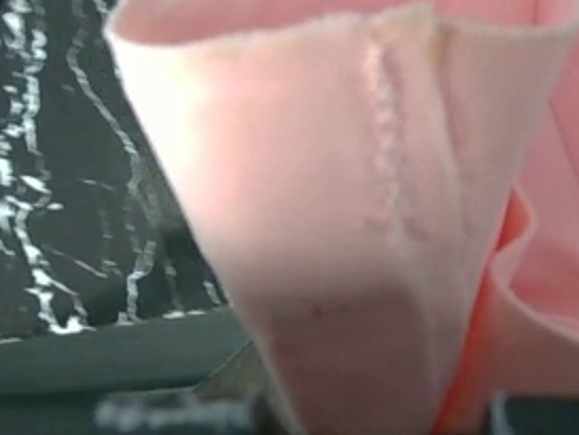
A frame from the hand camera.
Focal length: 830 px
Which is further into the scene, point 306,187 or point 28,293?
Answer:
point 28,293
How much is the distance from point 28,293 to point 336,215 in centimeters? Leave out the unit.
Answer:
41.1
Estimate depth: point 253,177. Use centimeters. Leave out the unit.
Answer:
6.6
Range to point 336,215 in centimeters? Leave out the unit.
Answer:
6.7
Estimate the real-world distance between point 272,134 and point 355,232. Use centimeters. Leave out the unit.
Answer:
1.0
